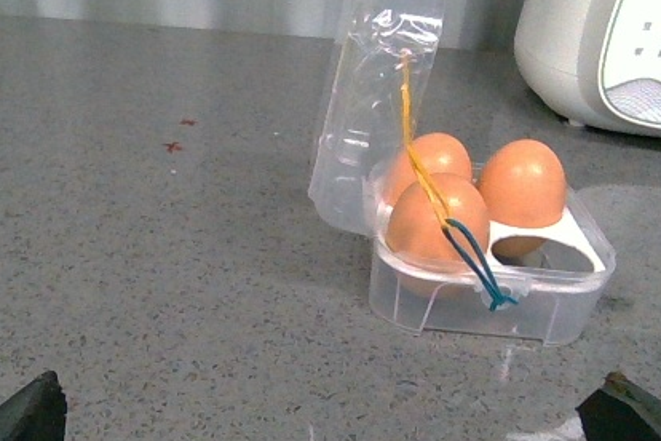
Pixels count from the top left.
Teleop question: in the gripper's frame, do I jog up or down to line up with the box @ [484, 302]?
Down.
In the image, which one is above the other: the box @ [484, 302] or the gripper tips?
The box @ [484, 302].
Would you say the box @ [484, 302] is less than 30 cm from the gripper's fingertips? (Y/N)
Y.
